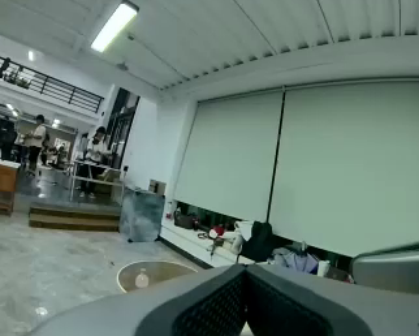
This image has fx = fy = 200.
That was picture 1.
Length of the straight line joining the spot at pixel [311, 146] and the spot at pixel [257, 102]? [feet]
approximately 3.5 ft

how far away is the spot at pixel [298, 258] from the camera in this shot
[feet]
approximately 5.5 ft

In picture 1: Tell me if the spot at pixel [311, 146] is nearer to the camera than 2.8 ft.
no

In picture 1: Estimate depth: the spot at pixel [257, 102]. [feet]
approximately 8.7 ft

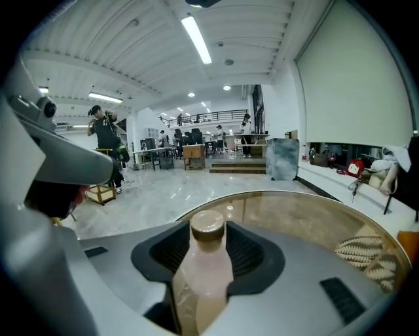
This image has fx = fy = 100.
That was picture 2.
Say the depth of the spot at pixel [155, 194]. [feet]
approximately 4.5 ft

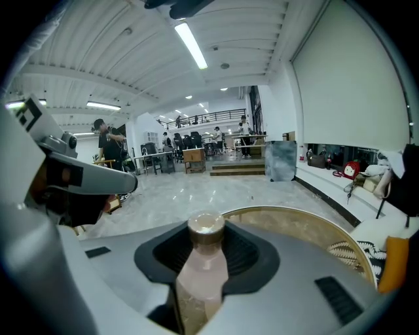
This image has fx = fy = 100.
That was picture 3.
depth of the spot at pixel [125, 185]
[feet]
approximately 0.3 ft

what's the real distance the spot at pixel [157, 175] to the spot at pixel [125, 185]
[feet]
approximately 11.7 ft

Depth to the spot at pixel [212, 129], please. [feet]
approximately 15.5 ft

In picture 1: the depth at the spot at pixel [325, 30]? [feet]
approximately 5.1 ft

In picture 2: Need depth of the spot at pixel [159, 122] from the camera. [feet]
approximately 15.5 ft

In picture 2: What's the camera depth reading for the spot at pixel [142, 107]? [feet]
approximately 10.4 ft

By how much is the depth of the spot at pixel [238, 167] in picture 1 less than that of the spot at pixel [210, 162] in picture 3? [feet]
2.1 ft

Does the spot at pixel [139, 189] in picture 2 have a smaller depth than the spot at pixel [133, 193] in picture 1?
yes

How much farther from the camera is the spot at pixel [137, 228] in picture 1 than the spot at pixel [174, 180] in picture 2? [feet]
3.0 ft

